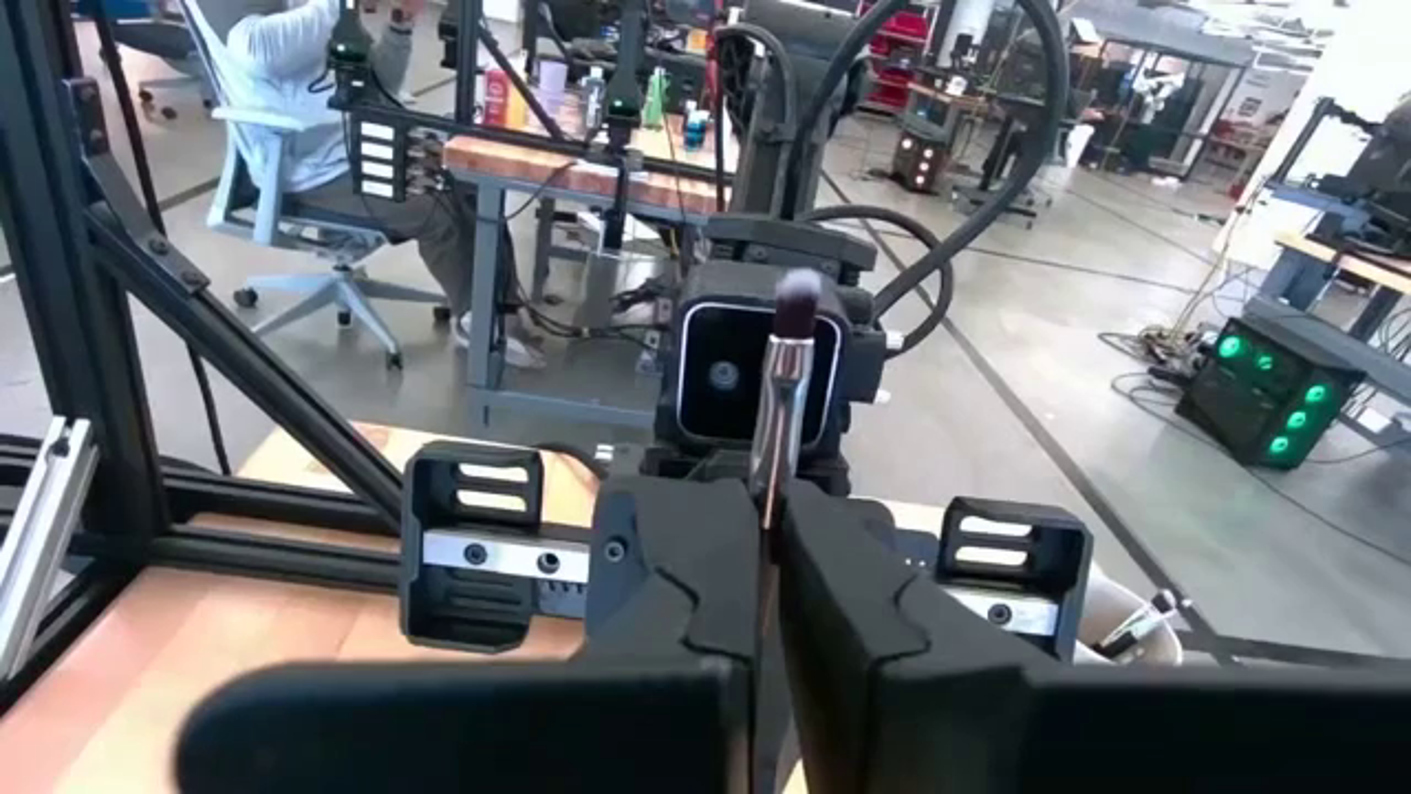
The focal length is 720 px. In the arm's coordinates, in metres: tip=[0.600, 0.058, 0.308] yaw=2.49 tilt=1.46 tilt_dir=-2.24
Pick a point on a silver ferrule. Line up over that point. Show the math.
Silver ferrule: at (790, 351)
Where the gripper would land: below the picture
Gap right in the picture ≈ -0.004 m
Gap up in the picture ≈ 0.002 m
Picture right, in the arm's axes = (cos(yaw), sin(yaw)) = (cos(2.49), sin(2.49)) = (-0.795, 0.606)
Picture up, in the arm's axes = (-sin(yaw), cos(yaw)) = (-0.606, -0.795)
Move = gap right × picture right + gap up × picture up = -0.004 × (-0.795, 0.606) + 0.002 × (-0.606, -0.795) = (0.002, -0.004) m
New position = tip + move = (0.600, 0.058) + (0.002, -0.004) = (0.602, 0.054) m
Distance to move = √(0.002² + (-0.004)²) = 0.004 m
Lined up before moving (within 0.02 m)? 0.004 < 0.02, so yes
